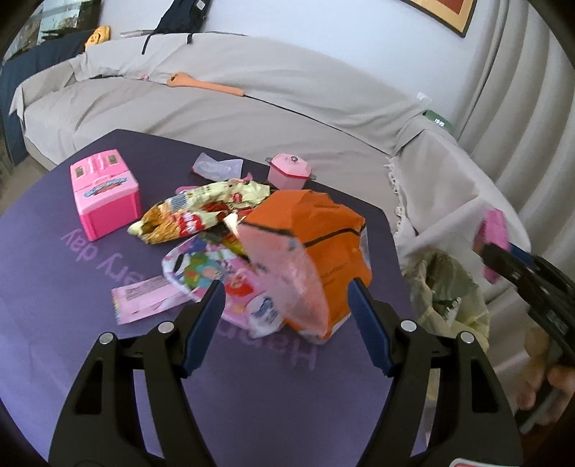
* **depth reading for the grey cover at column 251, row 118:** 0.602 meters
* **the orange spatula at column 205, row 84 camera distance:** 0.769 meters
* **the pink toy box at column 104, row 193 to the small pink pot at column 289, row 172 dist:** 0.248 meters
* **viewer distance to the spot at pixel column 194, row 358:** 0.064 meters
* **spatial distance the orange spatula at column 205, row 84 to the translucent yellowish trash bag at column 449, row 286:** 1.103 meters
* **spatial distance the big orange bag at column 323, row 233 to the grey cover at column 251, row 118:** 0.551 meters
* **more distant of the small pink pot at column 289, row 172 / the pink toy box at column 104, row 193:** the small pink pot
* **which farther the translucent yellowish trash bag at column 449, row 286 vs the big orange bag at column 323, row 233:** the translucent yellowish trash bag
